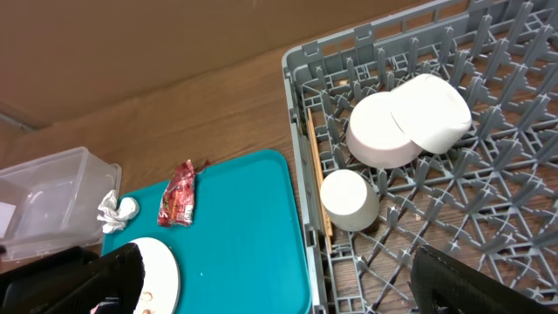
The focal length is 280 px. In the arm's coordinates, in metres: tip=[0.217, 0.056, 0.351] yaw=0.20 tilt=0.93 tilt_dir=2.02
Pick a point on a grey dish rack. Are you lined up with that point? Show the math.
Grey dish rack: at (469, 203)
Going straight down, the gripper lands at: (356, 288)
Offset right in the image ≈ 0.160 m
Offset up in the image ≈ 0.101 m
Image right, in the arm's axes = (cos(yaw), sin(yaw)) = (cos(0.20), sin(0.20)) = (0.980, 0.199)
Image up, in the arm's axes = (-sin(yaw), cos(yaw)) = (-0.199, 0.980)
Move = offset right × image right + offset up × image up = 0.160 × (0.980, 0.199) + 0.101 × (-0.199, 0.980) = (0.137, 0.131) m
Target = tip + move = (0.217, 0.056) + (0.137, 0.131) = (0.354, 0.187) m
Length of the move = √(0.137² + 0.131²) = 0.190 m
Lined up (within 0.02 m)? 0.190 ≥ 0.02, so no
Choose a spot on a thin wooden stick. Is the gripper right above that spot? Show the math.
Thin wooden stick: at (312, 139)
Going straight down, the gripper lands at: (356, 288)
Offset right in the image ≈ -0.049 m
Offset up in the image ≈ 0.243 m
Image right, in the arm's axes = (cos(yaw), sin(yaw)) = (cos(0.20), sin(0.20)) = (0.980, 0.199)
Image up, in the arm's axes = (-sin(yaw), cos(yaw)) = (-0.199, 0.980)
Move = offset right × image right + offset up × image up = -0.049 × (0.980, 0.199) + 0.243 × (-0.199, 0.980) = (-0.096, 0.228) m
Target = tip + move = (0.217, 0.056) + (-0.096, 0.228) = (0.121, 0.284) m
Length of the move = √((-0.096)² + 0.228²) = 0.247 m
Lined up (within 0.02 m)? 0.247 ≥ 0.02, so no
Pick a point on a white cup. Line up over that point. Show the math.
White cup: at (347, 194)
Going straight down, the gripper lands at: (356, 288)
Offset right in the image ≈ 0.009 m, after correcting for the viewing angle (in raw pixels, the point is left of the landing spot)
Offset up in the image ≈ 0.098 m
Image right, in the arm's axes = (cos(yaw), sin(yaw)) = (cos(0.20), sin(0.20)) = (0.980, 0.199)
Image up, in the arm's axes = (-sin(yaw), cos(yaw)) = (-0.199, 0.980)
Move = offset right × image right + offset up × image up = 0.009 × (0.980, 0.199) + 0.098 × (-0.199, 0.980) = (-0.011, 0.098) m
Target = tip + move = (0.217, 0.056) + (-0.011, 0.098) = (0.206, 0.154) m
Length of the move = √((-0.011)² + 0.098²) = 0.099 m
Already lined up (within 0.02 m)? 0.099 ≥ 0.02, so no
